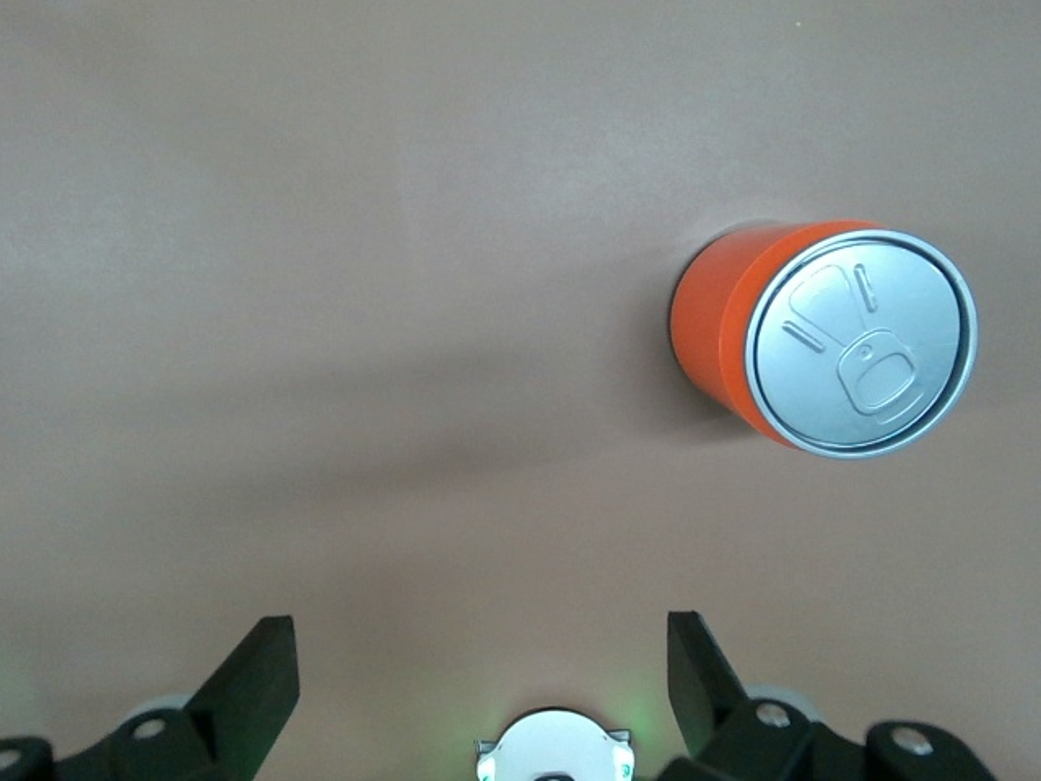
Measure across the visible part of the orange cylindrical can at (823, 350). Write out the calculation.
True size ≈ 16.7 cm
Opposite edges: (823, 222), (823, 454)
Size in the image = 454 - 222 = 232 px
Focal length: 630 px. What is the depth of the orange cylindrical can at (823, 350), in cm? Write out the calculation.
Depth = focal length · true size / size in the image = 630 · 16.7 / 232 = 45.3 cm
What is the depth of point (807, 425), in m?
0.45
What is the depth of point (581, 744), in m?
0.72
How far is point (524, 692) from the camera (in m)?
0.75
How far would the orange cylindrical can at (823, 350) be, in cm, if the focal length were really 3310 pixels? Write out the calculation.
Depth = focal length · true size / size in the image = 3310 · 16.7 / 232 = 238.3 cm
